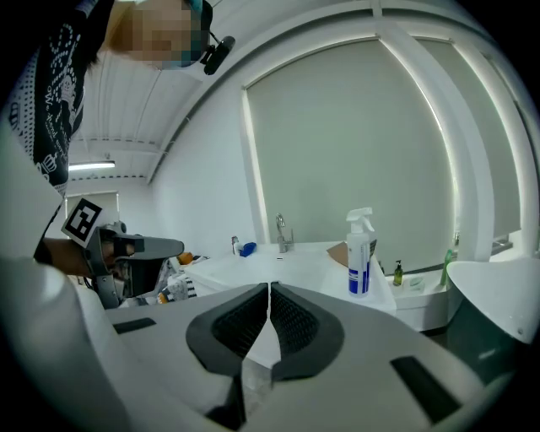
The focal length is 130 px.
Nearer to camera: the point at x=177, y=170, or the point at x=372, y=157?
point at x=372, y=157
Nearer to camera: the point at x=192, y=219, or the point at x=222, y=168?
point at x=222, y=168
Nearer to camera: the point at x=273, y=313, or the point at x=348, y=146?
point at x=273, y=313
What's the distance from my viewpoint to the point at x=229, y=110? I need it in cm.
101.0
